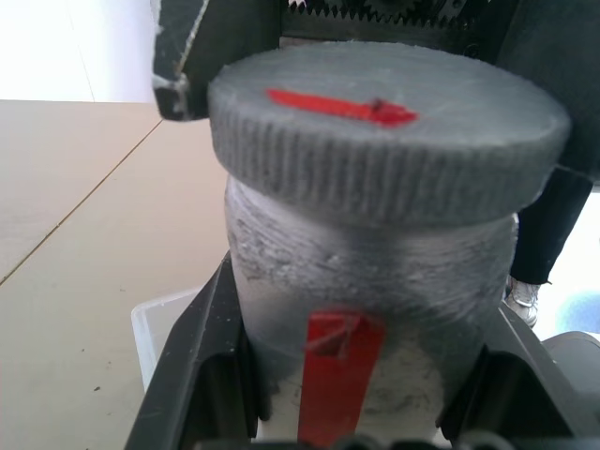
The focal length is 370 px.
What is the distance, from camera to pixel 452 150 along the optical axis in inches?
1.80

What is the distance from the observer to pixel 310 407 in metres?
0.061

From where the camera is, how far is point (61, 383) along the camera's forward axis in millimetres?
209

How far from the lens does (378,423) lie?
6.3 cm

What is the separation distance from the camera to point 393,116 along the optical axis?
0.167ft

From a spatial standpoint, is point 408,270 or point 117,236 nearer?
point 408,270

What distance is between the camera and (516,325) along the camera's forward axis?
0.067 metres

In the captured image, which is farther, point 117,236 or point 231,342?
point 117,236

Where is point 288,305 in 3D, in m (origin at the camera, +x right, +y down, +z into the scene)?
(-0.002, 0.012, 0.057)

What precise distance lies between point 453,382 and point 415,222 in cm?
3.0

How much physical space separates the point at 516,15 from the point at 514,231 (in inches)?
1.68

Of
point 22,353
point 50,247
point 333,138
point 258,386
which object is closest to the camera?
point 333,138

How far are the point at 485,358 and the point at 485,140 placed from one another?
0.037 metres

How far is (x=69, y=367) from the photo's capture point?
0.715ft

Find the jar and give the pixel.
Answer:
(375, 309)

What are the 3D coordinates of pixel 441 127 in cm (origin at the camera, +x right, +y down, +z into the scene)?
(1.9, -1.3, 4.9)

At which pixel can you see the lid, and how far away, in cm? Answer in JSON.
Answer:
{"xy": [389, 142], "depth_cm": 4.6}

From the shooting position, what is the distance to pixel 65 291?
0.273m

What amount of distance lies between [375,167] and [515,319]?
0.045 metres
